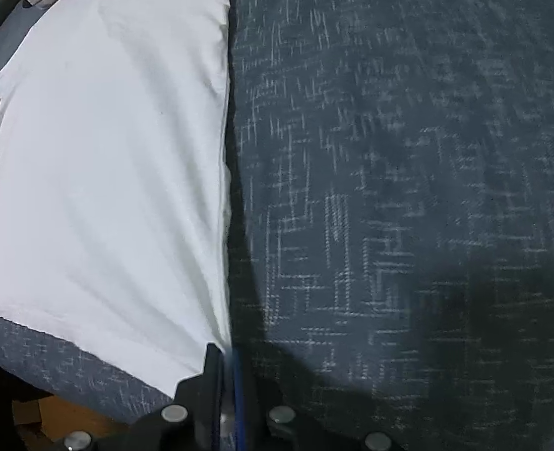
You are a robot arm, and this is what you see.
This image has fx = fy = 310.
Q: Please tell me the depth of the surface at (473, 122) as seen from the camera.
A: Roughly 144 mm
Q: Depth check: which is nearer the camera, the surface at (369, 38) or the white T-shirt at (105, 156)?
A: The surface at (369, 38)
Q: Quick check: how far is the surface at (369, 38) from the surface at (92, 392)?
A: Roughly 338 mm
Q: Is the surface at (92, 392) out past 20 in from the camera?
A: Nope
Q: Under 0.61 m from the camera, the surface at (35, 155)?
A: Yep
